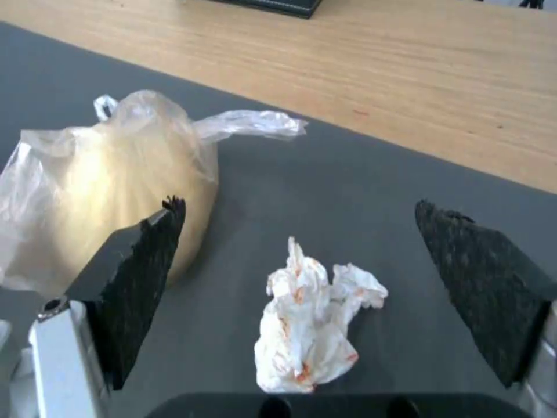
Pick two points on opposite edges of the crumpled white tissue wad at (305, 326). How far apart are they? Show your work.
Physical span: about 4.1 cm
Edge pixels: (264, 307), (356, 350)
Span in the image = sqrt((356 - 264)^2 + (350 - 307)^2) = 102 px
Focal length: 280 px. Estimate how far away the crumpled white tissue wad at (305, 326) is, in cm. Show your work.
Distance from the camera = focal length * physical span / span in the image = 280 * 4.1 / 102 = 11.3 cm
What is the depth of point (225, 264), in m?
0.164
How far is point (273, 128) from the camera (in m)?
0.156
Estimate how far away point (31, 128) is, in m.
0.233
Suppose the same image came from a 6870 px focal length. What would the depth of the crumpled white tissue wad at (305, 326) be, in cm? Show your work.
Distance from the camera = focal length * physical span / span in the image = 6870 * 4.1 / 102 = 276.1 cm
